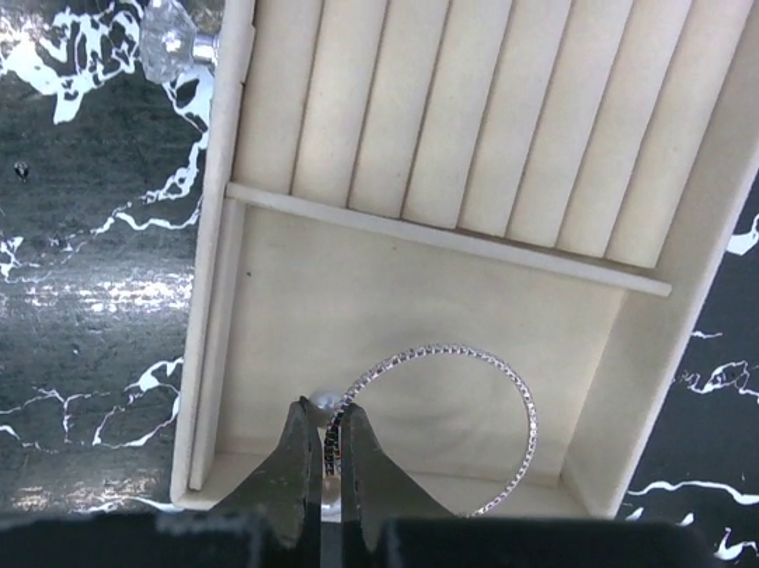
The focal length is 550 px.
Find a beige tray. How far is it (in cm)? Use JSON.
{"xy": [505, 178], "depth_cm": 14.5}
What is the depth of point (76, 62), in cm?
13.6
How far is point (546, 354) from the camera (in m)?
0.175
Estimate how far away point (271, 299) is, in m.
0.158
